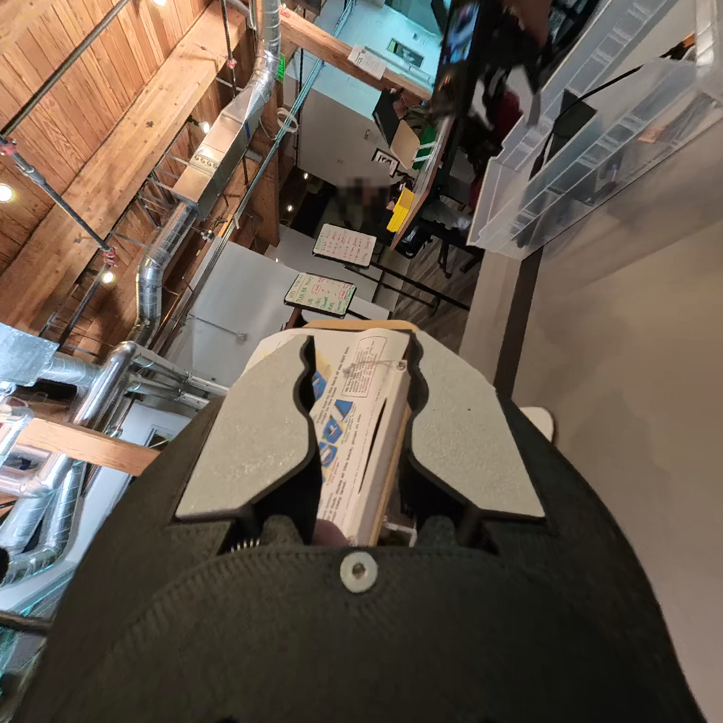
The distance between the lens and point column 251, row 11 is 3.38 meters.
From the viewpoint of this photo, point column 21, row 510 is 2.47 meters away.
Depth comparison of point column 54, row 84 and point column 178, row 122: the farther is point column 178, row 122.
